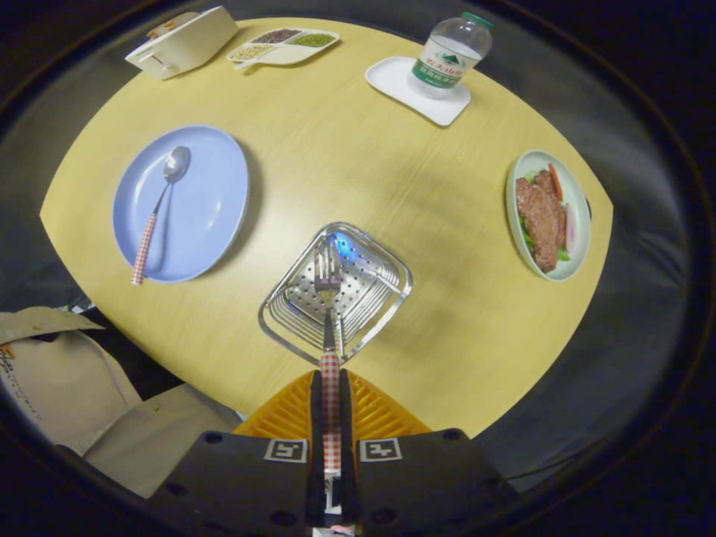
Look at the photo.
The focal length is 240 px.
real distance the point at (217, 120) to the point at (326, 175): 18.7 cm.
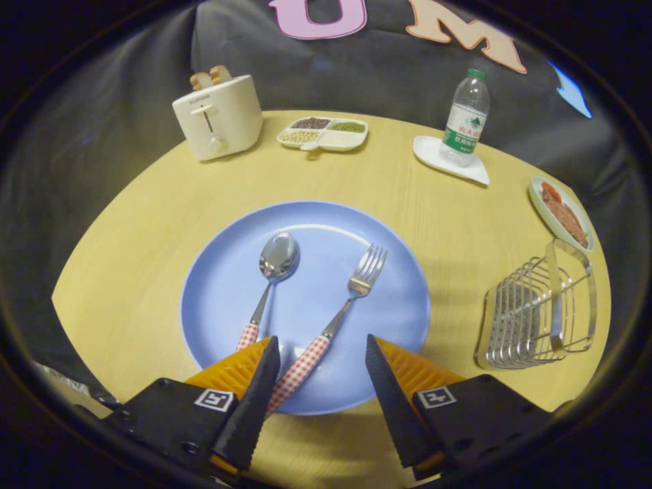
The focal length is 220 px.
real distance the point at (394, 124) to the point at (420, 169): 23.5 cm.
